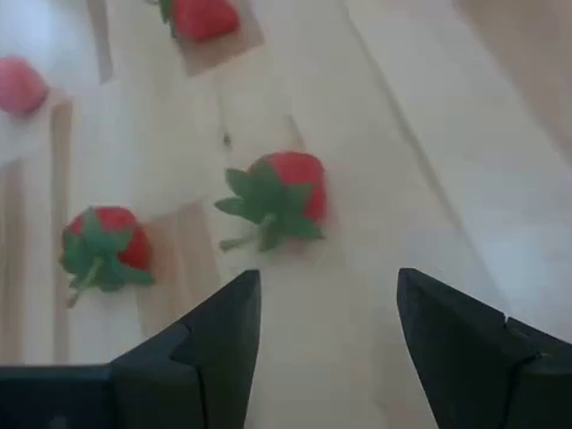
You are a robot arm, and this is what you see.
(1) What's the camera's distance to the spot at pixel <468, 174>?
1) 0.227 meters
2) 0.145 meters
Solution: 2
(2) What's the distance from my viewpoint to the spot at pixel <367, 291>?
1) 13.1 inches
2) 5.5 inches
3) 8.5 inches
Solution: 2
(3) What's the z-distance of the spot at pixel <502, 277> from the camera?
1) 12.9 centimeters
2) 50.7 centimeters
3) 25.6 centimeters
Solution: 1
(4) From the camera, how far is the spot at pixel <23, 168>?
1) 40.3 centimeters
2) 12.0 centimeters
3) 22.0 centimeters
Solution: 3
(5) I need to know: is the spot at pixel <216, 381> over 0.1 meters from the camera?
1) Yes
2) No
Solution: 2
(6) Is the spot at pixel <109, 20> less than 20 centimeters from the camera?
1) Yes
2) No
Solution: 2
